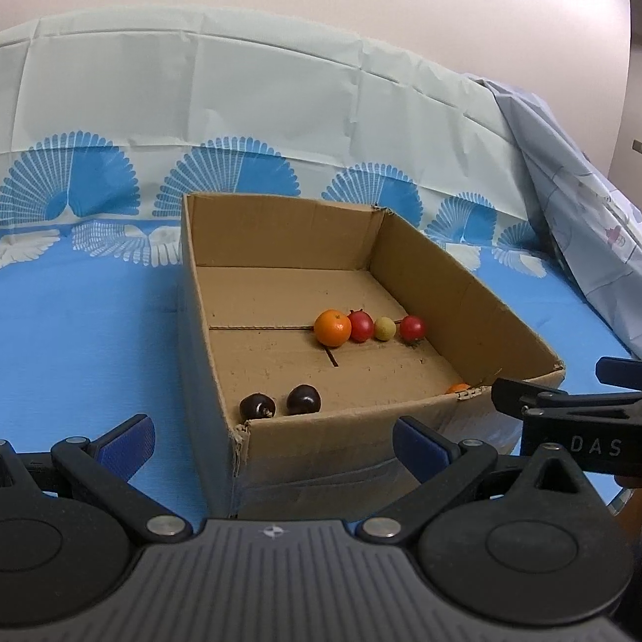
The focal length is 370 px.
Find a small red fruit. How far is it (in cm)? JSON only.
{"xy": [361, 322], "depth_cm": 39.4}
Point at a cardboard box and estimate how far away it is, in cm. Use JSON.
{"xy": [265, 263], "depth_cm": 49.9}
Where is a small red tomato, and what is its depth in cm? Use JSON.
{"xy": [411, 328], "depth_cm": 40.2}
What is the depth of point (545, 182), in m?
0.77
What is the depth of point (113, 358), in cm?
36.0
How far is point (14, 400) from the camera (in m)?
0.28
